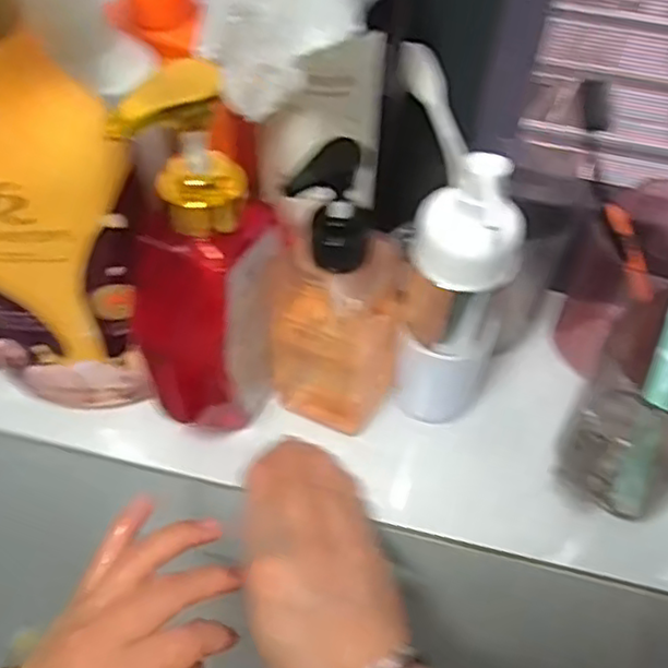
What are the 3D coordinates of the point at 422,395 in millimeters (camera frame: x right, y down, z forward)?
(52, 36, 416)

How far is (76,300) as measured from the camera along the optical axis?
0.35 meters

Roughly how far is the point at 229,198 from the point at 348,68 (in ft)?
0.26

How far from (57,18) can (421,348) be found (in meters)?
0.23

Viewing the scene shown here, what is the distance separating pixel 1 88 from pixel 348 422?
0.25 meters

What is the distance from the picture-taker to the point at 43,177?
0.996 ft

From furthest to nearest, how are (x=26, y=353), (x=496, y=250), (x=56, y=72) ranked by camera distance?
(x=26, y=353), (x=496, y=250), (x=56, y=72)

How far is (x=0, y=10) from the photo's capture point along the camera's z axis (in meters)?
0.27

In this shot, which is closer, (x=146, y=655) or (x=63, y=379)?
(x=146, y=655)

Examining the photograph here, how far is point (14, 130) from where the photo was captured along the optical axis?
0.29m

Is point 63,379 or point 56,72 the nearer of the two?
point 56,72

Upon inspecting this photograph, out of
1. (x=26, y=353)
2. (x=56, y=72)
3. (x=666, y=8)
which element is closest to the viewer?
(x=56, y=72)

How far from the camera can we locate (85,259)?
1.091 feet

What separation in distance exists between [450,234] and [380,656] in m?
0.19

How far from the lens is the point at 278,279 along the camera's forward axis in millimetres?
373

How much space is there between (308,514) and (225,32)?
0.22 meters

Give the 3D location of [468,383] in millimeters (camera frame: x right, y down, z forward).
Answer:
(78, 29, 412)

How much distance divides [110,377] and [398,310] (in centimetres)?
16.2

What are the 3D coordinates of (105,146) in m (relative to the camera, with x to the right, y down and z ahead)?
(-0.095, -0.077, 0.307)

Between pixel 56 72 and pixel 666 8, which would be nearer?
pixel 56 72

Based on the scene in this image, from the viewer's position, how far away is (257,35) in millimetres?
322

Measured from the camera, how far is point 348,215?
32.7cm

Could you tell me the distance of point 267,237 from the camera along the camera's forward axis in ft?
1.14
